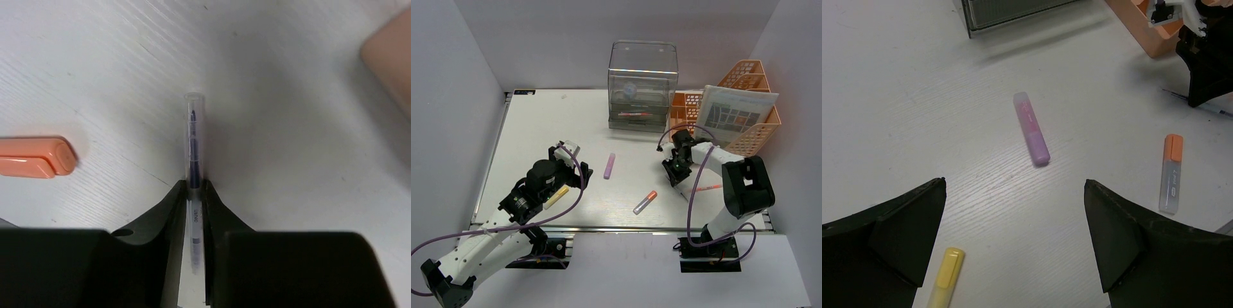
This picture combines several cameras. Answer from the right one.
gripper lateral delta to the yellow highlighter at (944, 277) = 0.09m left
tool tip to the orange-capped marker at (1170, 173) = 0.30m
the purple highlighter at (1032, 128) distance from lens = 0.36m
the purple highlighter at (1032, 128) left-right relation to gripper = Right
